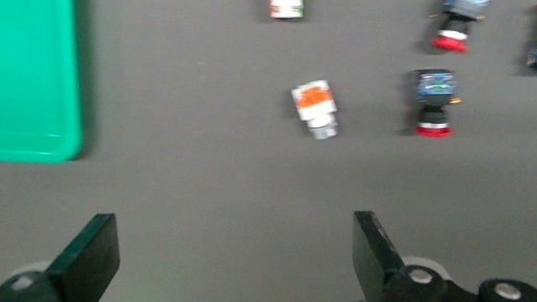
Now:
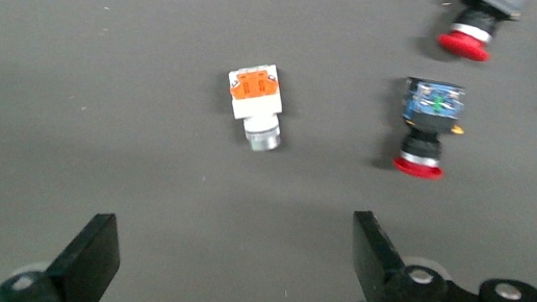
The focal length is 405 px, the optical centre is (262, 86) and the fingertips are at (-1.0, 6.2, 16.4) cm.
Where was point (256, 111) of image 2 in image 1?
[316, 114]
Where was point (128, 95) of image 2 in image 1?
[225, 117]
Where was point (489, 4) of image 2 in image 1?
[460, 14]
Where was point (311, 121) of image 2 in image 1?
[354, 112]
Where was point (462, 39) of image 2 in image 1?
[445, 40]
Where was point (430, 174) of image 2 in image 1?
[442, 133]
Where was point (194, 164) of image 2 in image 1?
[278, 156]
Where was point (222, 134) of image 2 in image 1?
[294, 132]
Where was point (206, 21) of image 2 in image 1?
[272, 58]
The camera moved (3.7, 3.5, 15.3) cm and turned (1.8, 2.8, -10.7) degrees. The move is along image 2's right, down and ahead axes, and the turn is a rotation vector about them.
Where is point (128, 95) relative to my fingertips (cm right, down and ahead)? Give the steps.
Match in image 1: (225, 117)
Lens distortion: small
Corrected for the turn = (225, 117) rotated by (-1.8, -2.8, 10.7) degrees = (199, 121)
Parallax in x = 199 - 128 = 71 px
Pixels from centre = 199 - 262 = -63 px
Depth = (focal length × move right - pixels from centre × move ahead) / parallax = (405 × 3.7 - (-63) × 15.3) / 71 = (1498.5 - (-963.9)) / 71 = 2462.4 / 71 = 34.7 cm
Right of the camera = (x - centre x) × depth / focal length = (128 - 262) × 34.7 / 405 = -11.5 cm
Down from the camera = (y - centre y) × depth / focal length = (95 - 86) × 34.7 / 405 = 0.8 cm
From the fingertips = (right, down, depth) - fingertips = (-11.5, 0.8, 34.7) - (-1.0, 6.2, 16.4) = (-10.5, -5.4, 18.3) cm
Would closing now pinch that exact spot? no
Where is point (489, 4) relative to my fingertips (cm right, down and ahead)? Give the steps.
Match in image 1: (460, 14)
Lens distortion: small
Corrected for the turn = (460, 14) rotated by (-1.8, -2.8, 10.7) degrees = (444, 64)
Parallax in y = 64 - 4 = 60 px
Pixels from centre = 64 - 86 = -22 px
Depth = (focal length × move down - pixels from centre × move ahead) / parallax = (405 × 3.5 - (-22) × 15.3) / 60 = (1417.5 - (-336.6)) / 60 = 1754.1 / 60 = 29.2 cm
Right of the camera ≈ 16.5 cm
Down from the camera ≈ -6.0 cm
From the fingertips = (right, down, depth) - fingertips = (16.5, -6.0, 29.2) - (-1.0, 6.2, 16.4) = (17.5, -12.2, 12.8) cm
Would closing now pinch that exact spot? no
